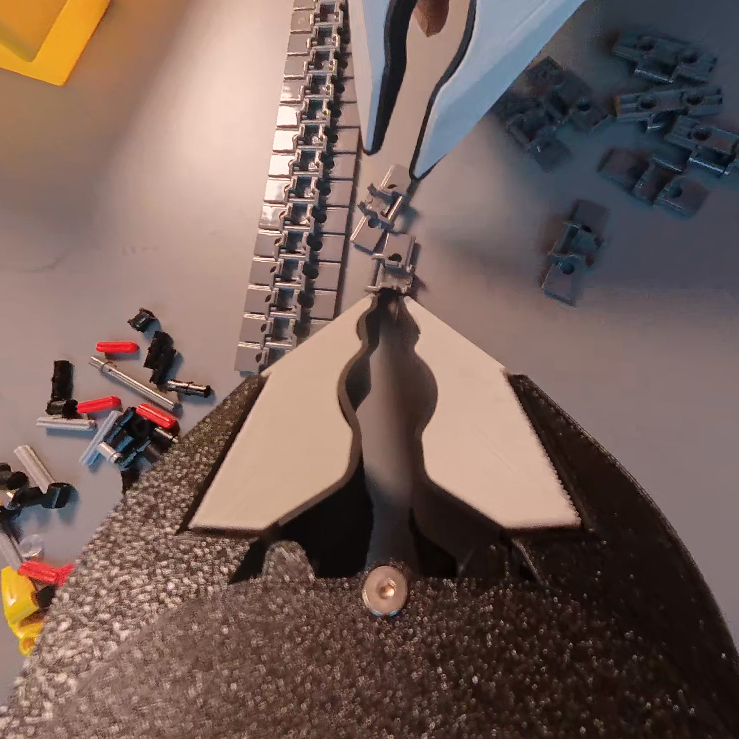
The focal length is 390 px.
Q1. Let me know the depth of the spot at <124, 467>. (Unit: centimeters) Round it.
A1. About 17 centimeters from the camera.

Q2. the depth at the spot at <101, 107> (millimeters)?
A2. 189 millimeters from the camera.

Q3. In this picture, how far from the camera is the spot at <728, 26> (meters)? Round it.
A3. It's about 0.14 meters away.

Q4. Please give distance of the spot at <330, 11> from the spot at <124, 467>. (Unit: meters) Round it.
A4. They're about 0.22 meters apart.

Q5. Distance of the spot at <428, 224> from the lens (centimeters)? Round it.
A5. Maybe 15 centimeters.

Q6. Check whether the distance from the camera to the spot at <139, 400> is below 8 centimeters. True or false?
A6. false

